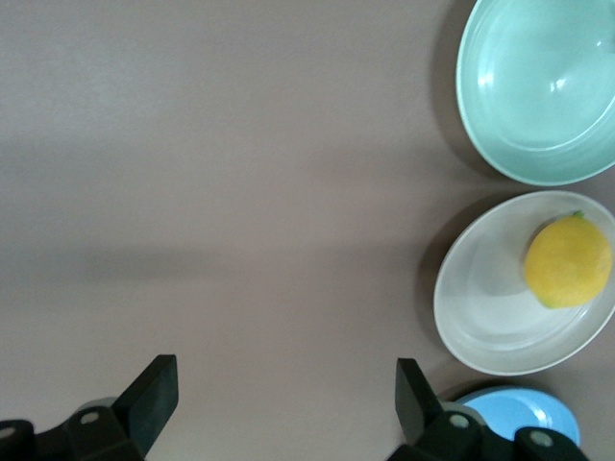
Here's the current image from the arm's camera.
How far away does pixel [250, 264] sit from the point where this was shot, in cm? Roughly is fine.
35 centimeters.
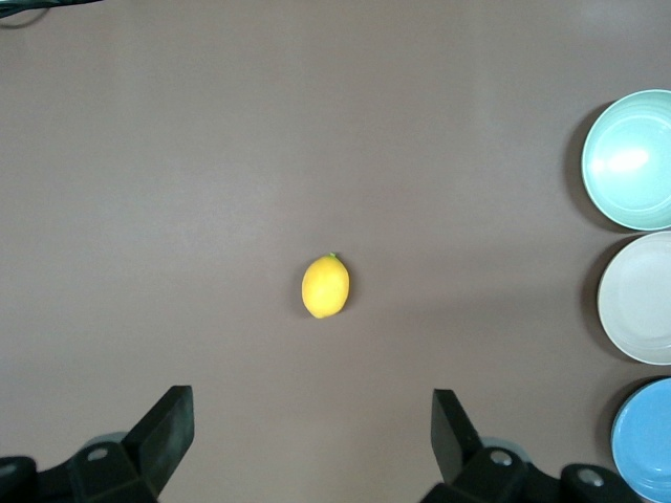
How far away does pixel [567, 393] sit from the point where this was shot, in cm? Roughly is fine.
62 centimeters.
